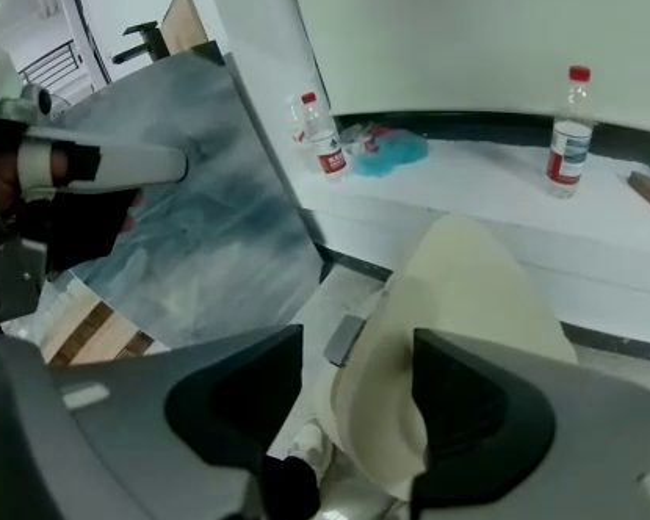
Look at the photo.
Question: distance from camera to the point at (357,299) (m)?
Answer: Approx. 0.802m.

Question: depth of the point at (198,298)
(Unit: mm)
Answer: Approx. 566mm.

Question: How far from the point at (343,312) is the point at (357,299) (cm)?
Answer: Approx. 6.3cm.

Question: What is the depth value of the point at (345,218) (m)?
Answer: Approx. 0.633m.

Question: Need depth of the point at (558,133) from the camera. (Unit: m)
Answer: Approx. 0.227m.

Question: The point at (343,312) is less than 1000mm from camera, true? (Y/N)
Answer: Y.

